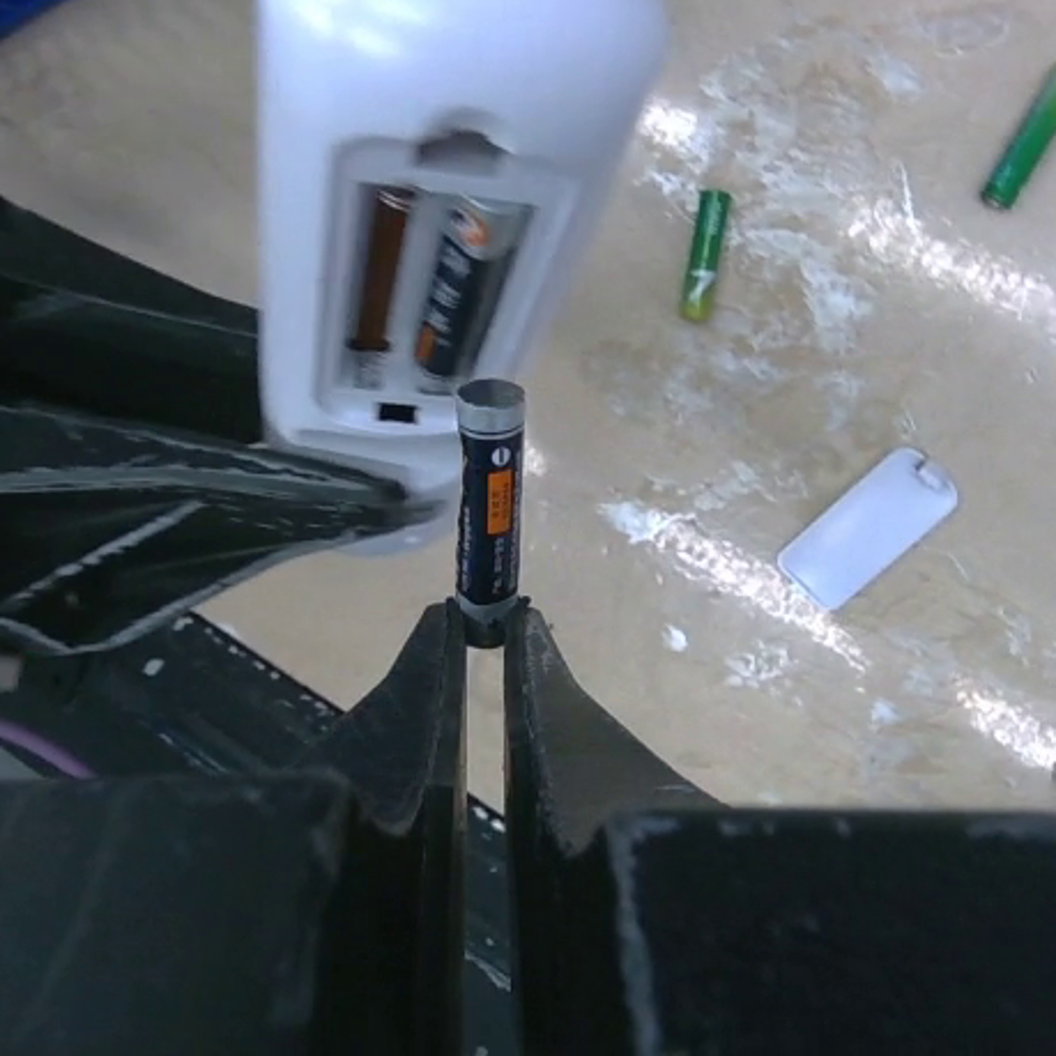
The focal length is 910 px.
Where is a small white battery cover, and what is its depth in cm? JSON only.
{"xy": [905, 498], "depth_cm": 30.3}
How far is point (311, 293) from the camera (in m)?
0.122
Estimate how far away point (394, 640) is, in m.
0.384
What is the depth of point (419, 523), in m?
0.181
